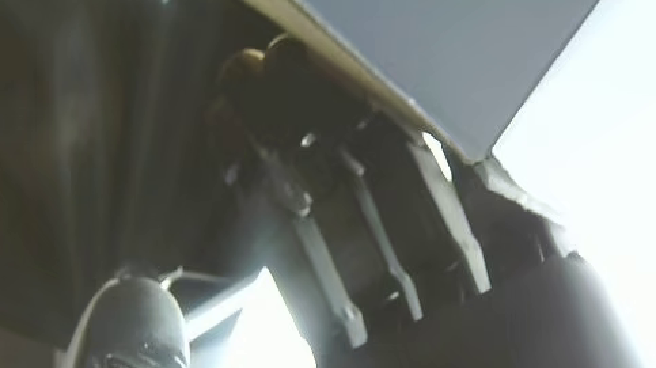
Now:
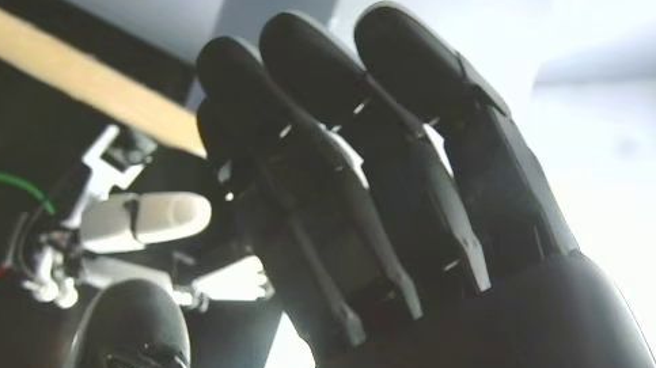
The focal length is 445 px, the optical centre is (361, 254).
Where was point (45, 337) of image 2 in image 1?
[30, 141]
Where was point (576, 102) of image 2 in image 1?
out of view
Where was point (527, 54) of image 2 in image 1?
out of view
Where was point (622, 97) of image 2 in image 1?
out of view
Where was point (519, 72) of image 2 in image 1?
out of view
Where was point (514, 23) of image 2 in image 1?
out of view
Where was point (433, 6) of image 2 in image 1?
out of view
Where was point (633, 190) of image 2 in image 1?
out of view
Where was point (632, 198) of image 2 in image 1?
out of view
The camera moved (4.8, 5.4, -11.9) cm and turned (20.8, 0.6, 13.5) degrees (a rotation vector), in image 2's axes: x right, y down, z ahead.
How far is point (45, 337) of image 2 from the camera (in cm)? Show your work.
Match in image 1: (30, 141)
Lens distortion: small
Without the rotation = (30, 141) rotated by (-20.8, -0.6, -13.5) degrees = (22, 385)
Parallax in y = 385 - 337 = 48 px
Pixels from centre = 385 - 254 = 131 px
Depth = (focal length * move down - pixels from centre * move ahead) / parallax = (445 * 5.4 - 131 * (-11.9)) / 48 = (2403 - (-1558.9)) / 48 = 3961.9 / 48 = 82.5 cm
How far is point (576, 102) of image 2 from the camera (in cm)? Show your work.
Match in image 1: out of view, so can't triangulate
Depth by eye: about 38.0 cm
